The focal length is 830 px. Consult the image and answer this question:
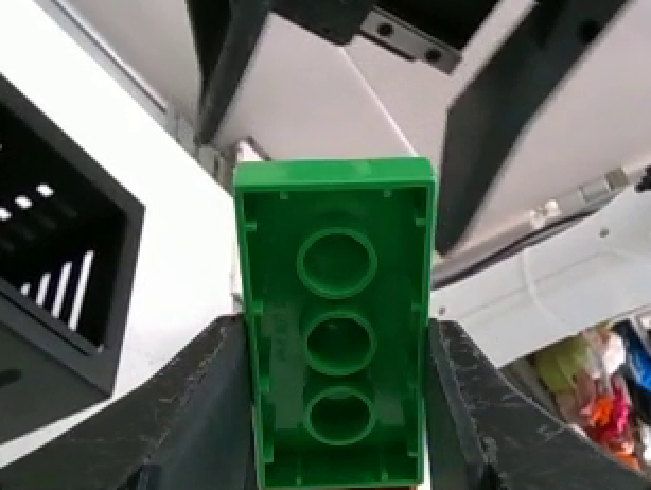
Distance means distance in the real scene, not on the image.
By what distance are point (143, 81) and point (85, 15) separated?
74 millimetres

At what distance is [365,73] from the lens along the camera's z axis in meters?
0.768

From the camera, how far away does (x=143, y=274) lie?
23.45 inches

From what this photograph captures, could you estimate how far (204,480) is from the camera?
0.105m

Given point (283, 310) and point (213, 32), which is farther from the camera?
point (213, 32)

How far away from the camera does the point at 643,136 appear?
88.7cm

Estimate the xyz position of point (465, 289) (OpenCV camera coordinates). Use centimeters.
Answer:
(9.4, 3.0, 55.4)

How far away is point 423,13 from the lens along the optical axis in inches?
11.43

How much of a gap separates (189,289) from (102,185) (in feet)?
0.930

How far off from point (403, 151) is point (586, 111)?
0.198 m

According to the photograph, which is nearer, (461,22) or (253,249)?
(253,249)

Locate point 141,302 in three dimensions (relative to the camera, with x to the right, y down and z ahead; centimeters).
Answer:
(-12.7, 3.9, 58.1)

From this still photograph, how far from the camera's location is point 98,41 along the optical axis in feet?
2.313

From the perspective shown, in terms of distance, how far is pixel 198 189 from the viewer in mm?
716

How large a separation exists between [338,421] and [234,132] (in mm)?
675

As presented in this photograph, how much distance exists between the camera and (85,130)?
607 mm

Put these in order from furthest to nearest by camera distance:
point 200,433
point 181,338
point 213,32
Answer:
1. point 181,338
2. point 213,32
3. point 200,433

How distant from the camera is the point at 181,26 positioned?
719 mm

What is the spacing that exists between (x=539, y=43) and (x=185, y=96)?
22.08 inches

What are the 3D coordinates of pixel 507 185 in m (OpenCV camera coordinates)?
(0.205, -0.067, 0.923)

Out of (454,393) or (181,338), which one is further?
(181,338)

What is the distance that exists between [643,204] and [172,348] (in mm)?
331

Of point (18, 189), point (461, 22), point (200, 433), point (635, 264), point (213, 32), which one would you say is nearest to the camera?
point (200, 433)
